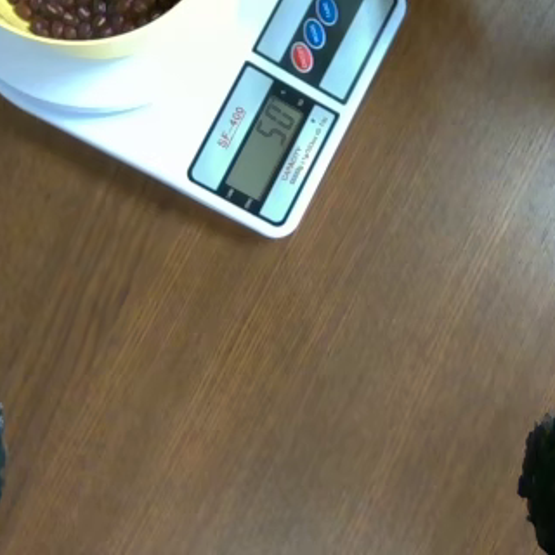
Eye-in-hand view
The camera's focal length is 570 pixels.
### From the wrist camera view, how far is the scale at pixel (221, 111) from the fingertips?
21.6 cm.

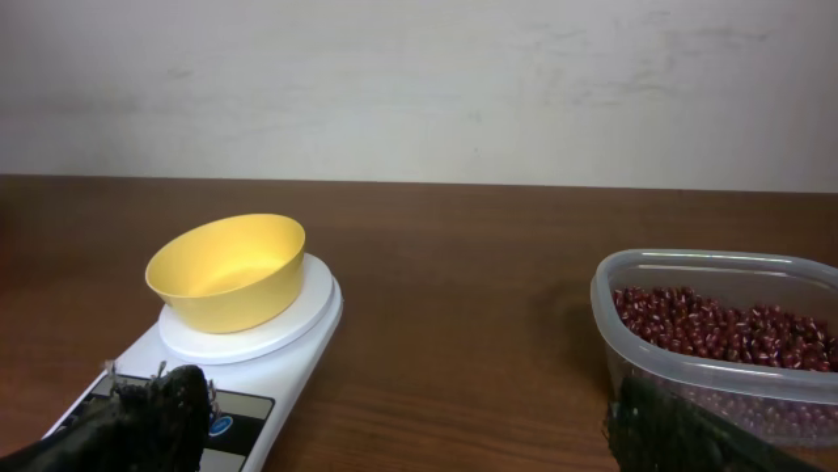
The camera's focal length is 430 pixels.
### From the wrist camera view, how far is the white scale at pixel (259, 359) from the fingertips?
25.2 cm.

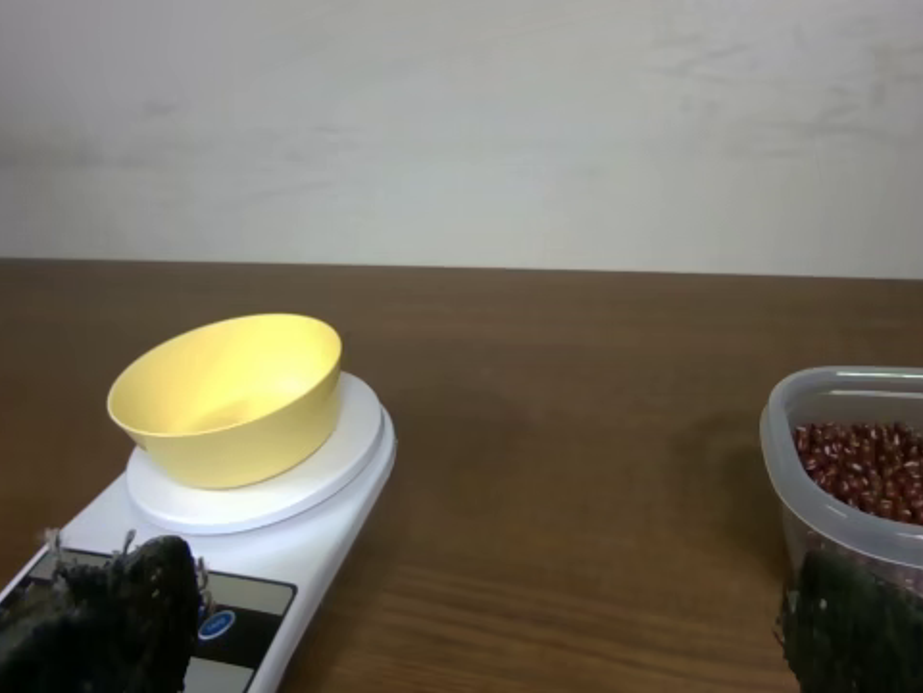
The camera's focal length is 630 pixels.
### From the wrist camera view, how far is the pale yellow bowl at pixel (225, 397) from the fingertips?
33.3 cm.

